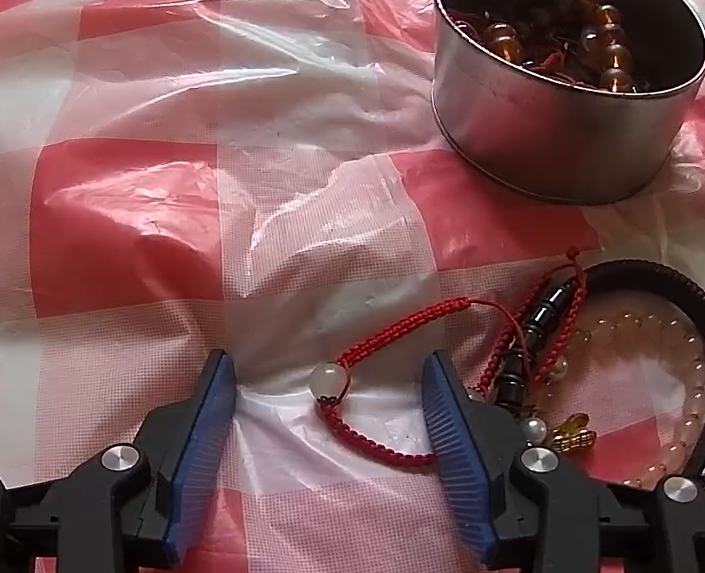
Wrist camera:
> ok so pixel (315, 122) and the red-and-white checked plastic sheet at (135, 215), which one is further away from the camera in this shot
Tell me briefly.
Pixel (315, 122) sits farther back.
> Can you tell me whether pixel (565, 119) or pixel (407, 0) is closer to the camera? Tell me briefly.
Pixel (565, 119), it seems.
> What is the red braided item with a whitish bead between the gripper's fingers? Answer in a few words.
A cord bracelet
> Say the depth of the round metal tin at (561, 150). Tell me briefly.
Roughly 134 millimetres from the viewpoint.
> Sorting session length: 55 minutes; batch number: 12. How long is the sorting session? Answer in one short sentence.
The sorting session is 55 minutes long.
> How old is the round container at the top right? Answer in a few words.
Can't tell from the photo.
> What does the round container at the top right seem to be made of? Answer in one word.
Metal
